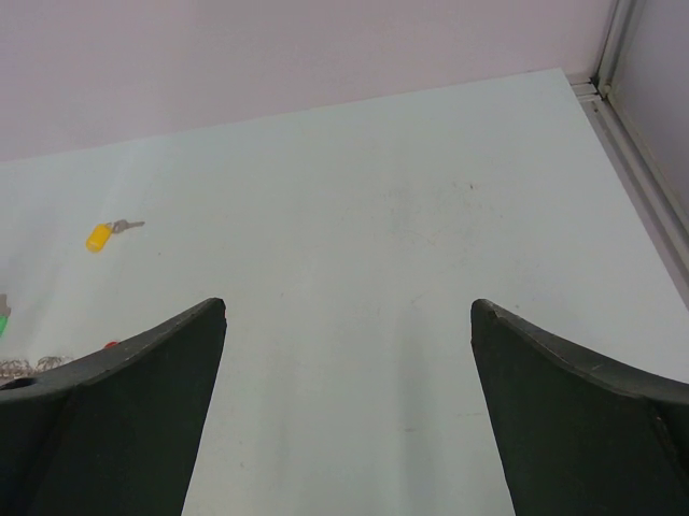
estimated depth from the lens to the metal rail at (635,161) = 52.6 centimeters
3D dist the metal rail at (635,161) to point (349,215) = 36.9 centimeters
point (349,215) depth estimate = 55.1 centimeters
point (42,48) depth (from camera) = 64.0 centimeters
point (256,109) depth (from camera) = 71.4 centimeters
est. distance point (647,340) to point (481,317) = 34.3 centimeters
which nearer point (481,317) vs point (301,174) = point (481,317)
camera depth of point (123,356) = 9.3 centimeters
